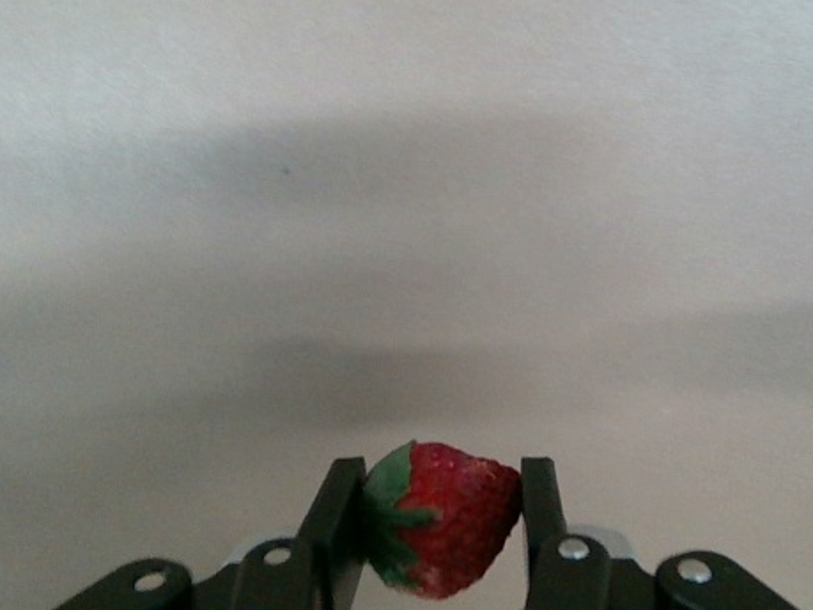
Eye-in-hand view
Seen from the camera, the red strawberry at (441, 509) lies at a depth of 13.9cm.
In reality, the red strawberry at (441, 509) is 3.1cm wide.
